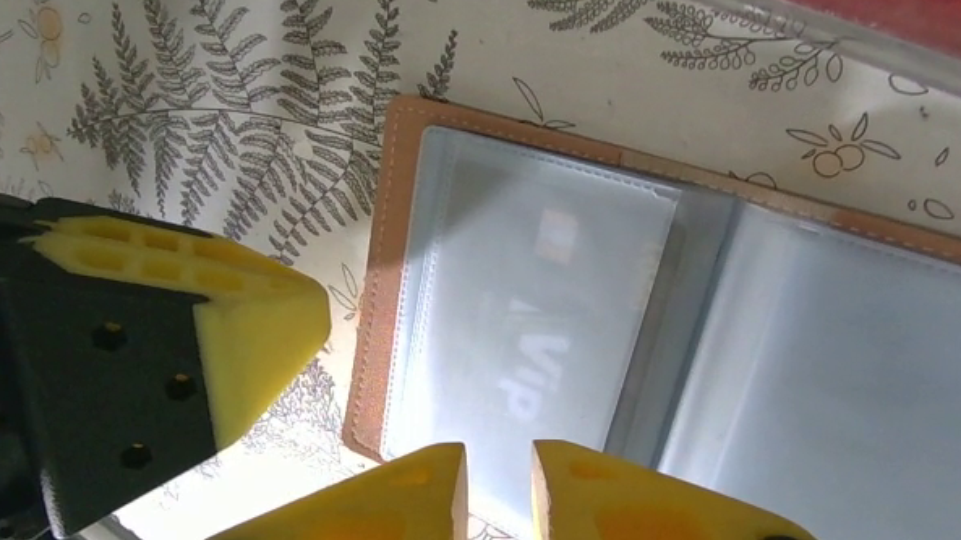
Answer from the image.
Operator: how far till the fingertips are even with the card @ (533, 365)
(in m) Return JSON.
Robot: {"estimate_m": 0.050}
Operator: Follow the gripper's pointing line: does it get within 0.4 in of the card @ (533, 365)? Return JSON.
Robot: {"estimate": false}
